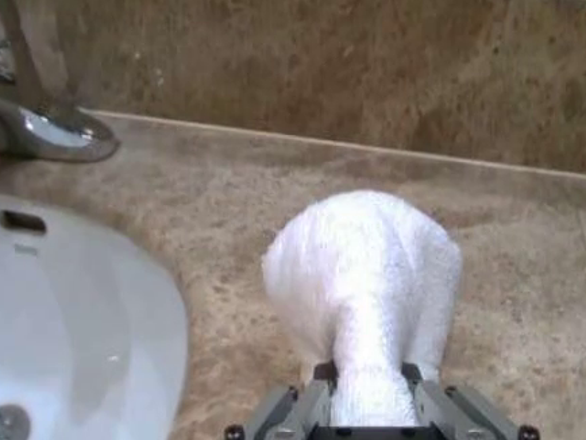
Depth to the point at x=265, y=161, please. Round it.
About 41 cm
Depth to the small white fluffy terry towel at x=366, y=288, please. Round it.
About 20 cm
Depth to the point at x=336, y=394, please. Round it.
About 17 cm
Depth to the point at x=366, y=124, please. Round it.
About 42 cm
